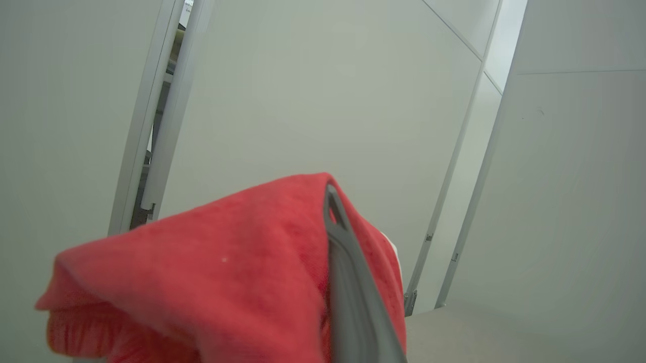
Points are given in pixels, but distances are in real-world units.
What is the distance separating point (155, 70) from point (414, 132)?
776mm

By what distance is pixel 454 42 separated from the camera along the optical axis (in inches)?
35.38

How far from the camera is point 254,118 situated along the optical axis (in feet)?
1.815

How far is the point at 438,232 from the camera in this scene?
1084 millimetres

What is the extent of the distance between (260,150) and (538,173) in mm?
840

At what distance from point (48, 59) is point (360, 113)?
0.647 meters

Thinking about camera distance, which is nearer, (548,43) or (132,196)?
(132,196)

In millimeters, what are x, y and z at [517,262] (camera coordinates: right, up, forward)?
(627, -265, 763)

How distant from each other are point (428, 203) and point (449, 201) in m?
0.117

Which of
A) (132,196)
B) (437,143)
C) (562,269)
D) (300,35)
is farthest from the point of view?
(437,143)

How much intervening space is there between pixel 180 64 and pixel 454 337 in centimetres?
85.0

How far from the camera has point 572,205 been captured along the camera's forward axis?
68.7 cm

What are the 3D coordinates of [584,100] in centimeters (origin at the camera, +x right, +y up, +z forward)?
(78.2, 23.7, 68.6)

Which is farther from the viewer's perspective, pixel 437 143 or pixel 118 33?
pixel 437 143

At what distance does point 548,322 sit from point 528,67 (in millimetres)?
802

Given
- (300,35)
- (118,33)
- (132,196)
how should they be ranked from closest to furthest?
(118,33)
(132,196)
(300,35)

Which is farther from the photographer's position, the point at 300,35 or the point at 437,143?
the point at 437,143

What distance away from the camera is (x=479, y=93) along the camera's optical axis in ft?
3.235

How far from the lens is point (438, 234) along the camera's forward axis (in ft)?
3.582

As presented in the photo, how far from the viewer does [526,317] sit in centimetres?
72.3

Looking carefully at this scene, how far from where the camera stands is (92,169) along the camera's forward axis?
413 mm

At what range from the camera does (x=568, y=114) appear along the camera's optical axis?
2.326ft

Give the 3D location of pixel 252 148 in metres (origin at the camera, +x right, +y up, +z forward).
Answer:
(-0.156, 0.072, 0.565)
